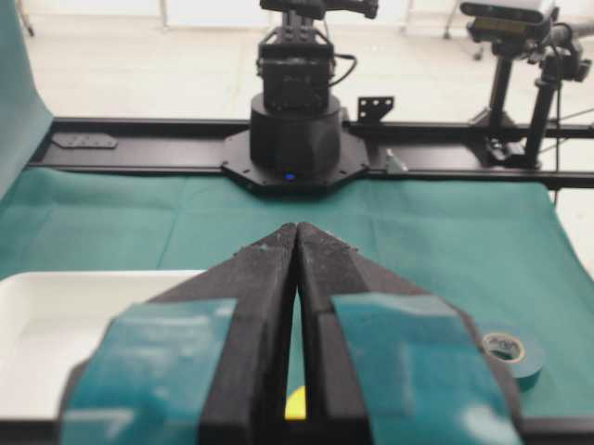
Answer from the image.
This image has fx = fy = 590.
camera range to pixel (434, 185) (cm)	81.7
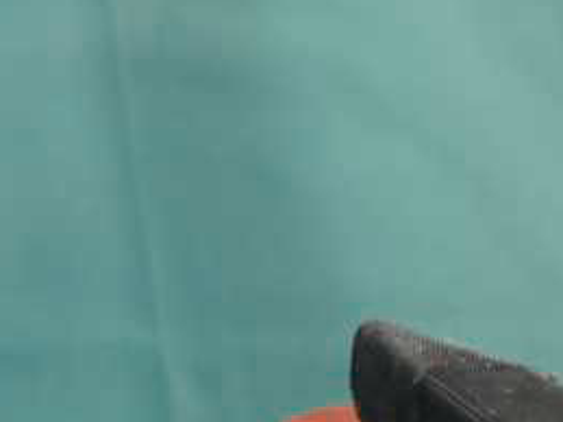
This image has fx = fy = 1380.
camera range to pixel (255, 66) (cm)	59.2
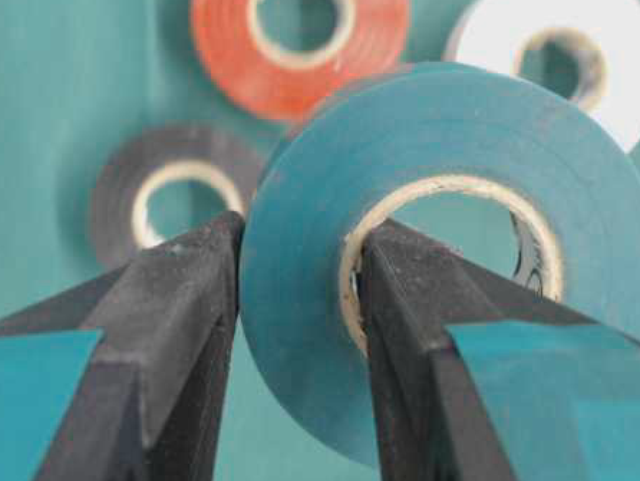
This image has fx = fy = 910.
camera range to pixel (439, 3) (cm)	33.5
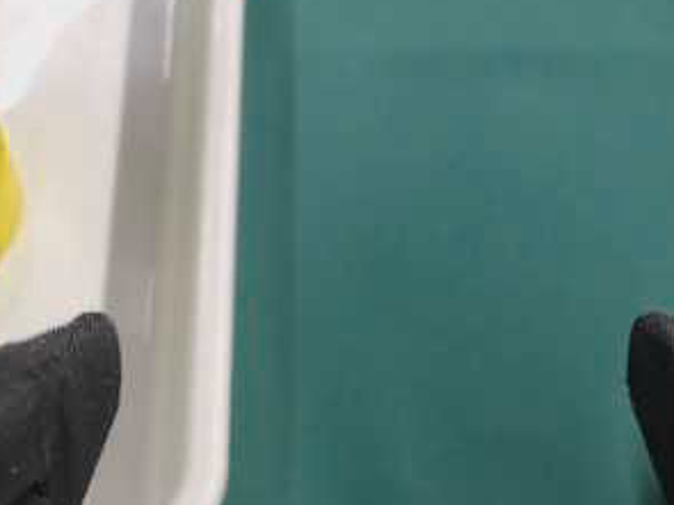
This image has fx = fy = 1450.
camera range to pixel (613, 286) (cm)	40.9
